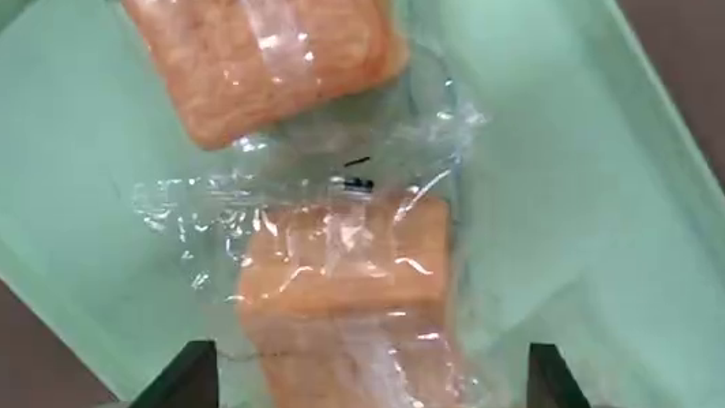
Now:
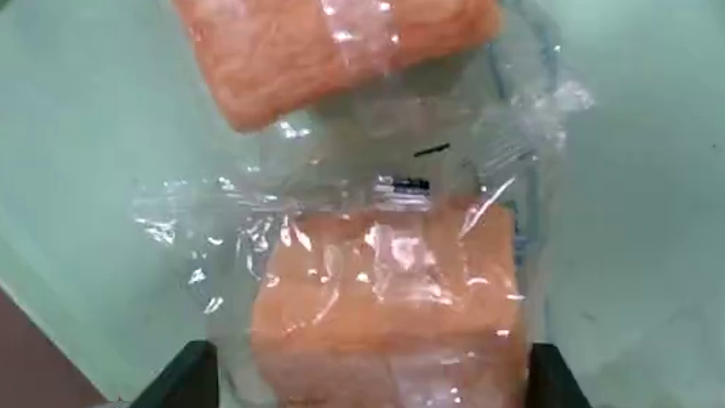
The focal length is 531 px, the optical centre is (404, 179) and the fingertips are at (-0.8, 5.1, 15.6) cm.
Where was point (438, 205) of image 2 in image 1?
[378, 200]
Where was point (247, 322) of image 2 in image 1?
[228, 293]
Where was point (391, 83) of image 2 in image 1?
[319, 114]
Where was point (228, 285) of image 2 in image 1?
[211, 264]
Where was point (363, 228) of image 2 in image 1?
[317, 219]
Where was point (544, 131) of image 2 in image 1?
[449, 147]
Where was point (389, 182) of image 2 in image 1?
[340, 181]
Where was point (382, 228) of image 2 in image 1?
[332, 219]
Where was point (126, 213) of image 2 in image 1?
[115, 208]
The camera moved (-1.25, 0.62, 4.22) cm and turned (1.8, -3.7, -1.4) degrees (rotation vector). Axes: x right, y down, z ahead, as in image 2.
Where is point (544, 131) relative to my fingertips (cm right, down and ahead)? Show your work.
Same point in image 1: (449, 147)
Lens distortion: small
With the camera's turn undone = (449, 147) rotated by (-1.8, 3.7, 1.4) degrees = (484, 165)
Disparity in x = 484 - 544 = -60 px
Pixels from centre = 484 - 404 = 80 px
Depth = (focal length * move right - pixels from centre * move ahead) / disparity = (531 * (-1.25) - 80 * 4.22) / (-60) = (-663.75 - 337.6) / (-60) = -1001.35 / (-60) = 16.7 cm
Right of the camera = (x - centre x) * depth / focal length = (544 - 404) * 16.7 / 531 = 4.4 cm
Down from the camera = (y - centre y) * depth / focal length = (131 - 179) * 16.7 / 531 = -1.5 cm
From the fingertips = (right, down, depth) - fingertips = (4.4, -1.5, 16.7) - (-0.8, 5.1, 15.6) = (5.2, -6.6, 1.1) cm
Is that point where the fingertips would close? no
